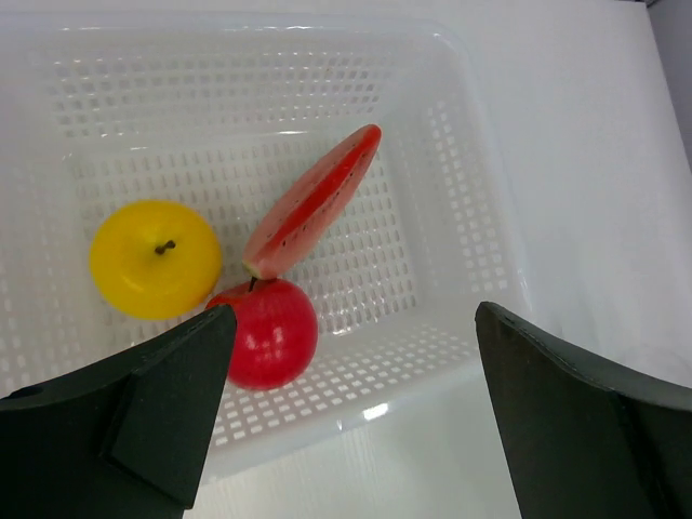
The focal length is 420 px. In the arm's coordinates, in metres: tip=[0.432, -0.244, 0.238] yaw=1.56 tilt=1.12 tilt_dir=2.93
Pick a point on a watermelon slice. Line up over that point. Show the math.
Watermelon slice: pixel (294, 224)
Where the gripper would land: (278, 329)
Offset right in the picture ≈ 0.009 m
Offset up in the picture ≈ 0.073 m
Picture right, in the arm's axes = (cos(yaw), sin(yaw)) = (cos(1.56), sin(1.56)) = (0.011, 1.000)
Picture up, in the arm's axes = (-sin(yaw), cos(yaw)) = (-1.000, 0.011)
Move = offset right × picture right + offset up × picture up = 0.009 × (0.011, 1.000) + 0.073 × (-1.000, 0.011) = (-0.073, 0.010) m
Target = tip + move = (0.432, -0.244) + (-0.073, 0.010) = (0.359, -0.234) m
Distance to move = √((-0.073)² + 0.010²) = 0.074 m
Lined up before moving (within 0.02 m)? 0.074 ≥ 0.02, so no
